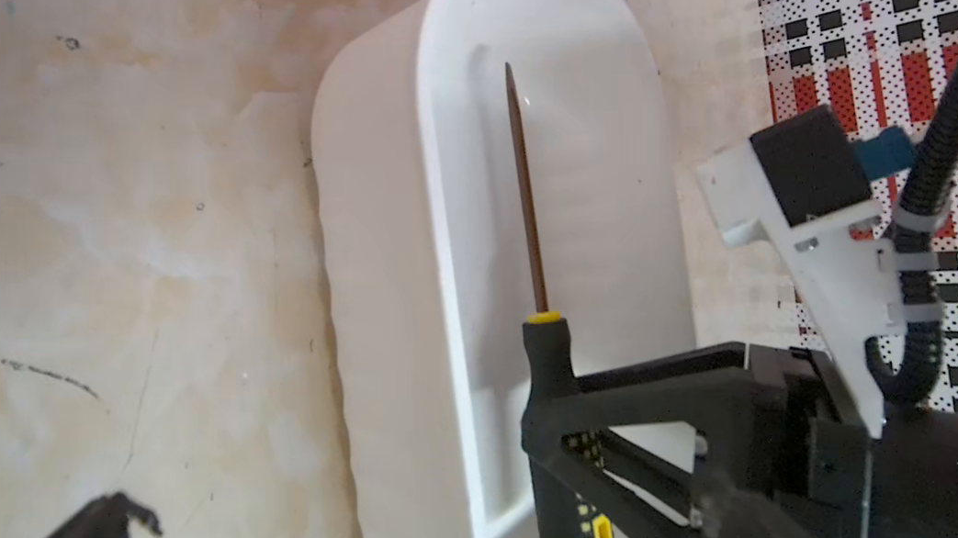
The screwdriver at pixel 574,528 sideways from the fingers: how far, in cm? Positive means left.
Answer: -5.7
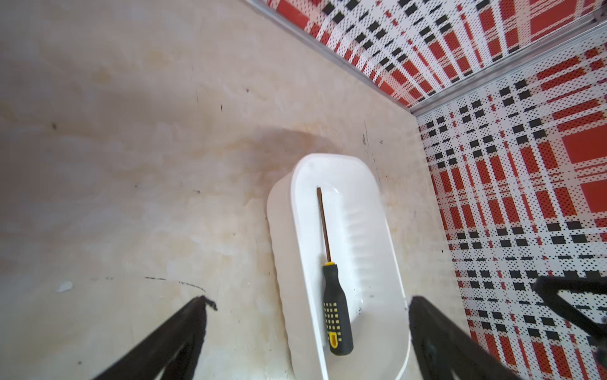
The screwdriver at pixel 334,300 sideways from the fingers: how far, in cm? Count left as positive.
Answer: -3.5
